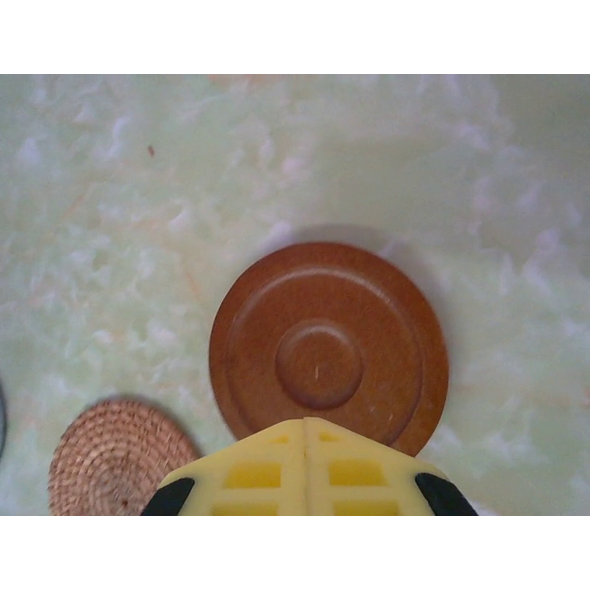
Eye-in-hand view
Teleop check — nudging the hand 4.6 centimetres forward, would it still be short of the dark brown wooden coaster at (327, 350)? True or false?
True.
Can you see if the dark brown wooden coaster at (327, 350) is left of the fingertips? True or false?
False.
